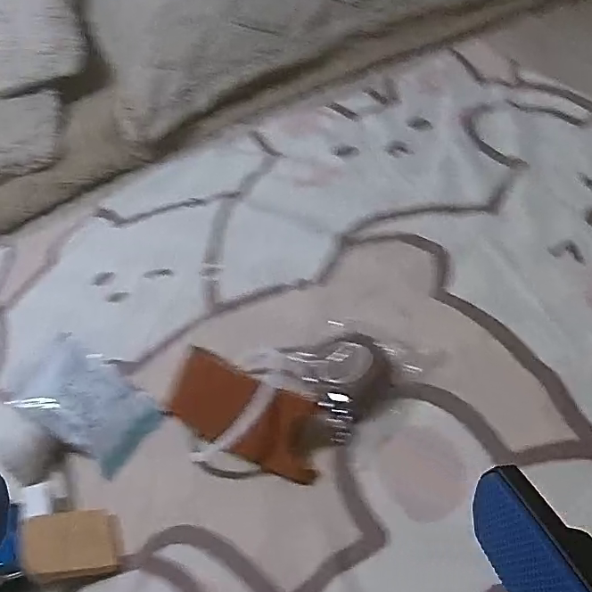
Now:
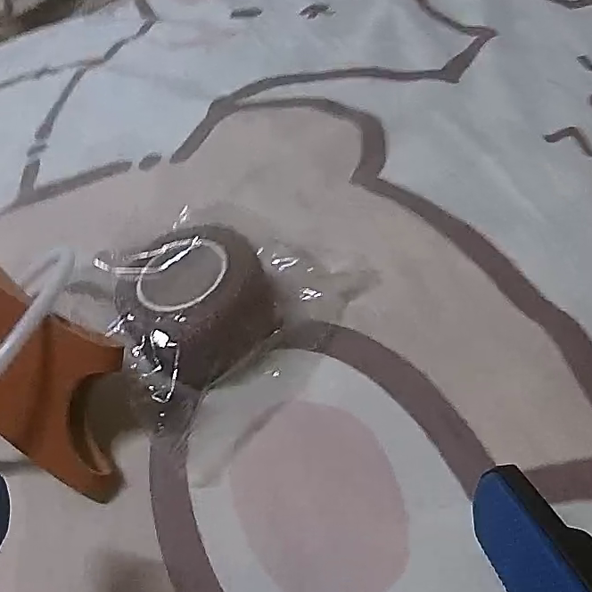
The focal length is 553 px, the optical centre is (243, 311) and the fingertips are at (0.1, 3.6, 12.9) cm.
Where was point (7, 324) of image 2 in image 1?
[247, 395]
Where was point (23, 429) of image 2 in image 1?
[261, 452]
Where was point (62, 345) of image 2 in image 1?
[285, 405]
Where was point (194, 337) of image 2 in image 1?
[355, 396]
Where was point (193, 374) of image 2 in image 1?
[355, 416]
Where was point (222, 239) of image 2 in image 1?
[362, 341]
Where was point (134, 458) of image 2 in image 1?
[323, 461]
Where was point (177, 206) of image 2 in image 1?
[325, 317]
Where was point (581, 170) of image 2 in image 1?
[572, 274]
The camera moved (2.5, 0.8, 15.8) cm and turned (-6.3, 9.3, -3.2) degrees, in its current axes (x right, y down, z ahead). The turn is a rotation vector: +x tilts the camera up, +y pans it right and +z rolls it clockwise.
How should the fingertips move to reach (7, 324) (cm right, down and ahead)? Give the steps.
In image 1: (247, 395)
Lens distortion: too large to triangulate
Depth ≈ 16.4 cm
Right of the camera ≈ -7.5 cm
Down from the camera ≈ 0.4 cm
From the fingertips = (right, down, depth) − fingertips = (-7.5, 0.4, 16.4) − (0.1, 3.6, 12.9) = (-7.6, -3.2, 3.5) cm
Between the fingers? no
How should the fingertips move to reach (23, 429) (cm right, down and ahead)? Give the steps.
In image 1: (261, 452)
Lens distortion: too large to triangulate
Depth ≈ 15.6 cm
Right of the camera ≈ -6.7 cm
Down from the camera ≈ 3.6 cm
From the fingertips = (right, down, depth) − fingertips = (-6.7, 3.6, 15.6) − (0.1, 3.6, 12.9) = (-6.8, 0.0, 2.7) cm
Between the fingers? no
